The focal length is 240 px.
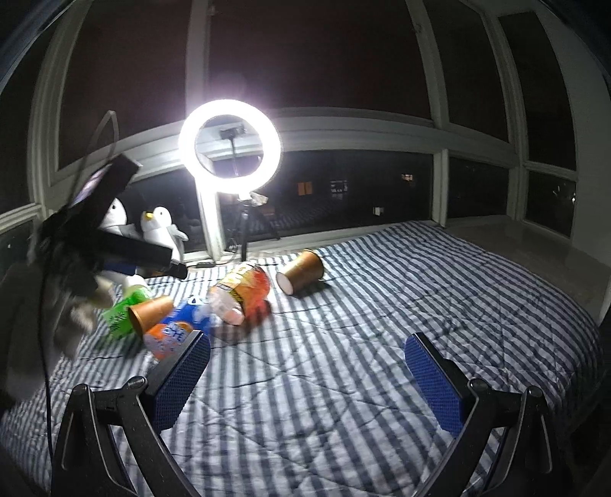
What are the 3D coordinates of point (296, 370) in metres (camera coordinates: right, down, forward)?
(-0.014, 0.145, 0.301)

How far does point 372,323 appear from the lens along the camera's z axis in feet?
1.255

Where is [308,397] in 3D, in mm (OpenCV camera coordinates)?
(3, 164, 258)

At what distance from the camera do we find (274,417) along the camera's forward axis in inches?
9.14

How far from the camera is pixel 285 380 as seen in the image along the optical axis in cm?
28.5

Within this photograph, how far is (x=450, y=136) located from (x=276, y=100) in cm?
71.7

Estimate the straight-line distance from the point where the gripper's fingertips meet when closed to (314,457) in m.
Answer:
0.169

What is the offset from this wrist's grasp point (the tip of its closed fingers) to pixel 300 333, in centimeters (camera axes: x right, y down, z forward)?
(-1.1, 7.6, 24.6)

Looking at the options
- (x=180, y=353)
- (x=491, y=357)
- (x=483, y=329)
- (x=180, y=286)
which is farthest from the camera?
(x=180, y=286)

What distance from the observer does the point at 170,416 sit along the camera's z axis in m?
0.066

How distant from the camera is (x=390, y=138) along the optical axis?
723 millimetres

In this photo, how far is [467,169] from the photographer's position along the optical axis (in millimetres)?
898

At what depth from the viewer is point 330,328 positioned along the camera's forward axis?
380mm

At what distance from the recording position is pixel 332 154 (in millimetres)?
757

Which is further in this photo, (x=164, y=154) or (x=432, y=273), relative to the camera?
(x=164, y=154)

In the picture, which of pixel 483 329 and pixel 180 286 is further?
pixel 180 286

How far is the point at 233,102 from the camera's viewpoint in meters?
0.412

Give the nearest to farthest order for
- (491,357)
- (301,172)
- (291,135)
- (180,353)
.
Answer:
1. (180,353)
2. (491,357)
3. (291,135)
4. (301,172)

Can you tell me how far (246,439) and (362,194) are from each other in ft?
2.738

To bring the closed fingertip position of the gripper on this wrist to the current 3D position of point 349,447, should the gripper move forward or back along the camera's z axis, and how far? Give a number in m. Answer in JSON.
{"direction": "forward", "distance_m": 0.060}

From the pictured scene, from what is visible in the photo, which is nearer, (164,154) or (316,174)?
(164,154)

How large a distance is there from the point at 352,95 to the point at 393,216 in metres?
0.507

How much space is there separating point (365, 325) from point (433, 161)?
854 mm

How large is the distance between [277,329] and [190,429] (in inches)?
8.72

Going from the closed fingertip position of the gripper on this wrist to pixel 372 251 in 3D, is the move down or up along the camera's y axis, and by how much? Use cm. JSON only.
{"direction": "up", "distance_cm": 7.4}

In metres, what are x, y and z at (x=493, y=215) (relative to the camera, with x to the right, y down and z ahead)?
(1.092, -0.288, 1.037)

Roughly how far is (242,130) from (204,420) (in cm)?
66.4
